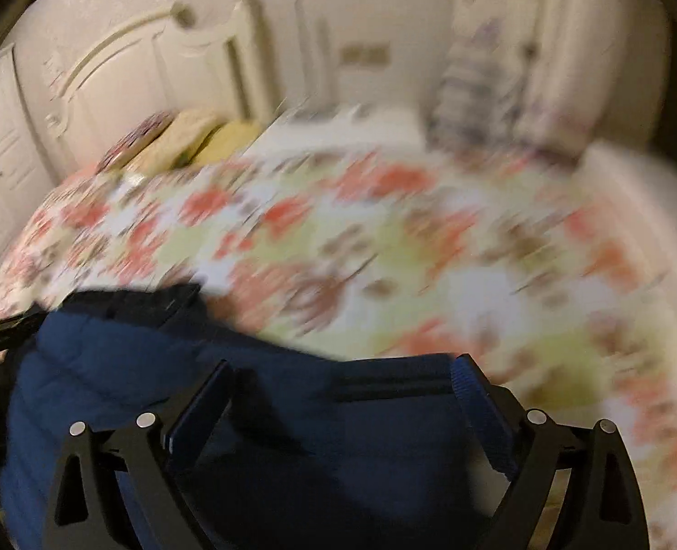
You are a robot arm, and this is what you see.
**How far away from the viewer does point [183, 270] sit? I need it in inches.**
around 9.3 in

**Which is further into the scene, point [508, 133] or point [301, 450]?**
point [508, 133]

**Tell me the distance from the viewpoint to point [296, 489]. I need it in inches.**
around 4.2 in

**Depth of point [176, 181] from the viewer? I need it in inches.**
around 14.3 in

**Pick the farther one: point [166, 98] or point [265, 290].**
point [166, 98]

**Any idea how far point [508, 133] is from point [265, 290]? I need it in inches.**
around 22.4 in

